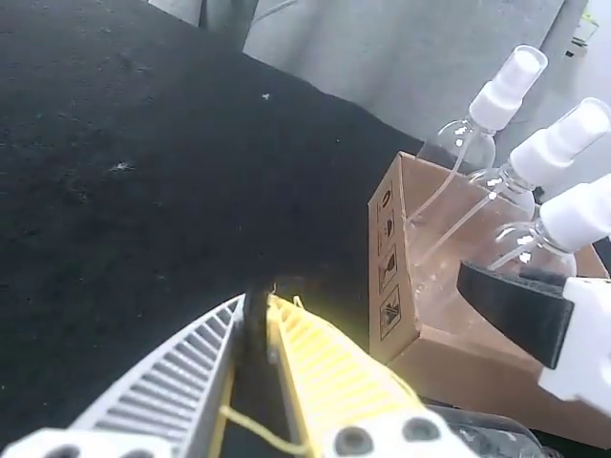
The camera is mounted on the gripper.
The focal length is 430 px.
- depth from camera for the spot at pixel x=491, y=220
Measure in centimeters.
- 24.8 cm
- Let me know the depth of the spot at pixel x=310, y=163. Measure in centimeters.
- 32.8 cm
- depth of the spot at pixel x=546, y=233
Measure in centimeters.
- 18.2 cm
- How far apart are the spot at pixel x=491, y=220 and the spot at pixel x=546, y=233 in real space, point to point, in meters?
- 0.067 m
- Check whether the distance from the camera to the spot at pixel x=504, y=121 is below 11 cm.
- no
